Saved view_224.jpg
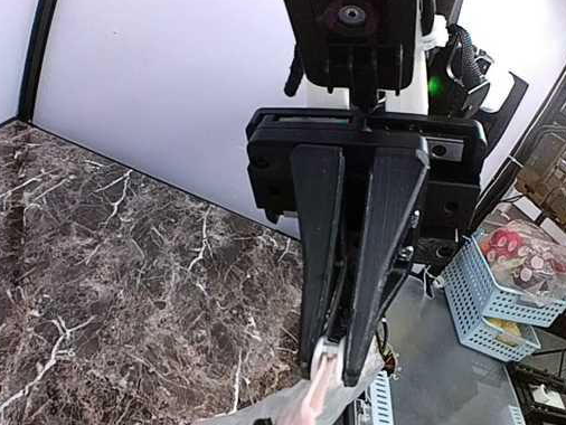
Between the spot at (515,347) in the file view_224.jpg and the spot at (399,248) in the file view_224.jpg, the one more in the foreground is the spot at (399,248) in the file view_224.jpg.
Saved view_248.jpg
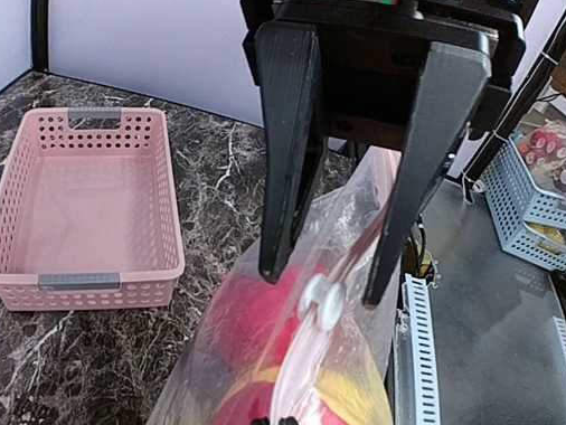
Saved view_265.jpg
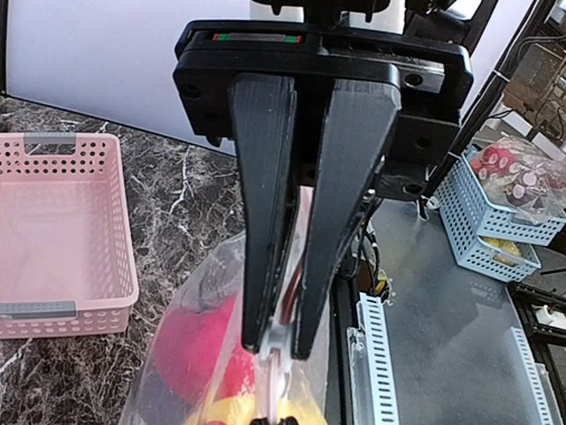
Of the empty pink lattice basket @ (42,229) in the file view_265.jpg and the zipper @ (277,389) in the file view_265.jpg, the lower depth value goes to the zipper.
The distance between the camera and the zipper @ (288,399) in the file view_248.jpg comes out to 92 mm.
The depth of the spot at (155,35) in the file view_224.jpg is 650 mm.
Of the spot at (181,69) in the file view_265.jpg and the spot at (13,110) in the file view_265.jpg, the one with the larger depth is the spot at (13,110) in the file view_265.jpg.
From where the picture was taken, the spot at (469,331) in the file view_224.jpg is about 703 mm away.
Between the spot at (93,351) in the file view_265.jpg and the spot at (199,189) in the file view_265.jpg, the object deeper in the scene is the spot at (199,189) in the file view_265.jpg.
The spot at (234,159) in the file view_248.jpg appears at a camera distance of 637 mm.
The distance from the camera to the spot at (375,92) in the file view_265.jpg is 103 mm.
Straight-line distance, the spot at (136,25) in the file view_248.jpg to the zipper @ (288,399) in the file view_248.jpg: 767 mm.
